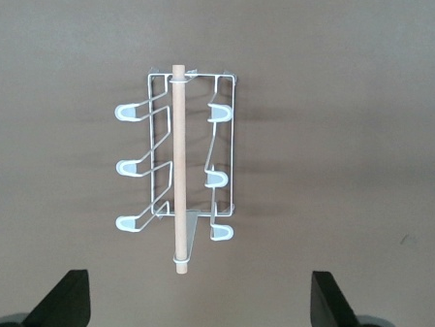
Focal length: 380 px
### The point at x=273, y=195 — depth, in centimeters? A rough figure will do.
approx. 62 cm

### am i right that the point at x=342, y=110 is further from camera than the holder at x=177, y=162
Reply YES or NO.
YES

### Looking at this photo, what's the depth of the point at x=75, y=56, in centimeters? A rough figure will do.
approx. 57 cm

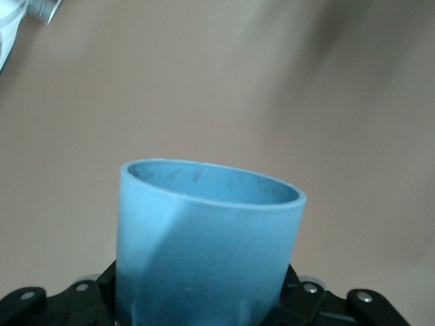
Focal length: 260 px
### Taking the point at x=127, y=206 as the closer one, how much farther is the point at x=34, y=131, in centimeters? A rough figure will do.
approx. 39 cm

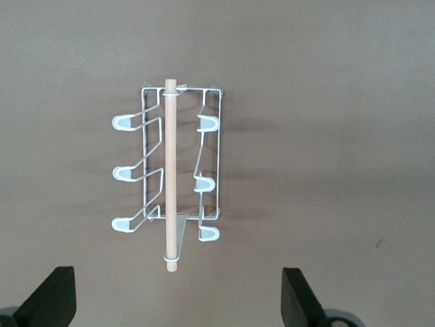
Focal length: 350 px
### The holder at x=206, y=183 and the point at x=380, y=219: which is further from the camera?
the point at x=380, y=219

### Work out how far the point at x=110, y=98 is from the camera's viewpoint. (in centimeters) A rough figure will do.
approx. 58 cm

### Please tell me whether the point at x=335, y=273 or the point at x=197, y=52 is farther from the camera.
the point at x=335, y=273

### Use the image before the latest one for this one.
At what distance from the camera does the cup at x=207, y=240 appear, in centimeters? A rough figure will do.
approx. 8 cm

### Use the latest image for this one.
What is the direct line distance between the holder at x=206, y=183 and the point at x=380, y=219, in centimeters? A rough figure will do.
approx. 36 cm

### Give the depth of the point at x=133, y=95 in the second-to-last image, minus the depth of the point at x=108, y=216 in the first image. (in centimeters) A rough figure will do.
-17 cm

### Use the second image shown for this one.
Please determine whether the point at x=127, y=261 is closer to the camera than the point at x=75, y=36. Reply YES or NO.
YES

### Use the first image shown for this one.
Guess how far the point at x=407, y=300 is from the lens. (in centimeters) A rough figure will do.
approx. 66 cm

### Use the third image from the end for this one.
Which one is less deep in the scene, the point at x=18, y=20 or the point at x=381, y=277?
the point at x=18, y=20

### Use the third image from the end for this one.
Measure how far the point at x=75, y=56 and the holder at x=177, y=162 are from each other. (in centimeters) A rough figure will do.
approx. 28 cm

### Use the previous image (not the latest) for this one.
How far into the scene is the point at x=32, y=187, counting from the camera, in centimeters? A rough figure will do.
approx. 49 cm

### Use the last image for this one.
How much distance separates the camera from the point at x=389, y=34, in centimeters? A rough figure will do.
approx. 56 cm

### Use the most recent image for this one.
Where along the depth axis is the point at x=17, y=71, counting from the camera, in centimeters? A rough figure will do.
approx. 57 cm

